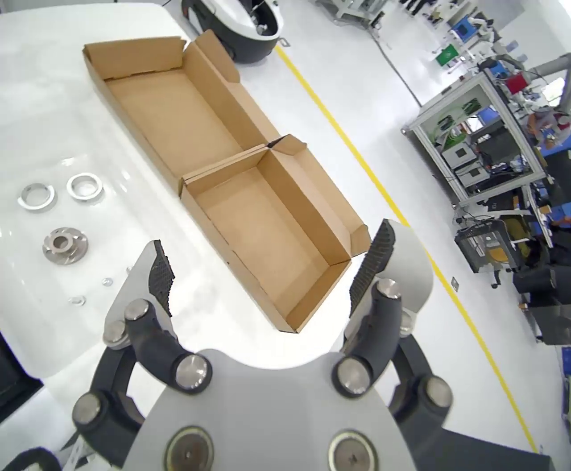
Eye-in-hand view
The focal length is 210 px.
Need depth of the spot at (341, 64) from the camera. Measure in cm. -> 238.3 centimeters
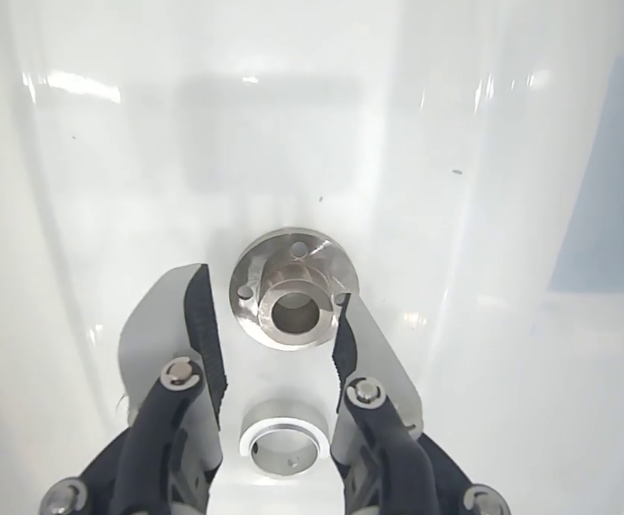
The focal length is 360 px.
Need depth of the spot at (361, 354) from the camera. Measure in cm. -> 10.4 centimeters
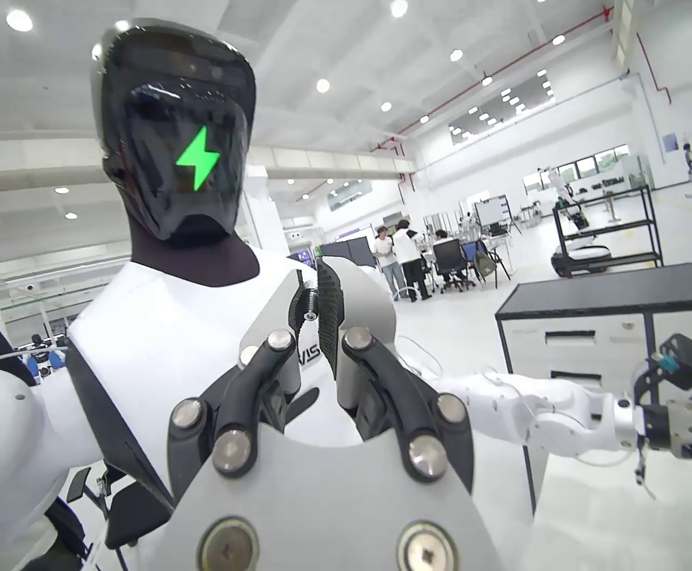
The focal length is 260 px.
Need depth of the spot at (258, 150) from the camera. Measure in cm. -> 538.7 centimeters
